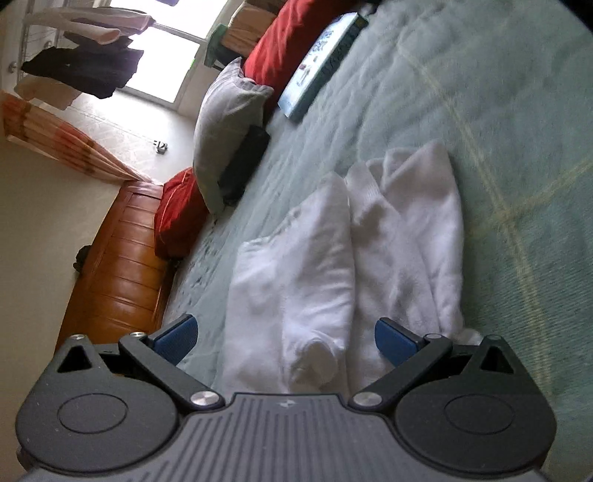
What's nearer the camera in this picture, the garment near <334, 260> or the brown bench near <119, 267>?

the garment

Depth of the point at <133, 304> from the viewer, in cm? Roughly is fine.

131cm

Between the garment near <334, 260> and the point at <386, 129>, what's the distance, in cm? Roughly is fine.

13cm

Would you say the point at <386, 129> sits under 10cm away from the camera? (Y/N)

N

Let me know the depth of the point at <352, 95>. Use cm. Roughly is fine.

30cm

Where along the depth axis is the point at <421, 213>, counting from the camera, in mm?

151mm

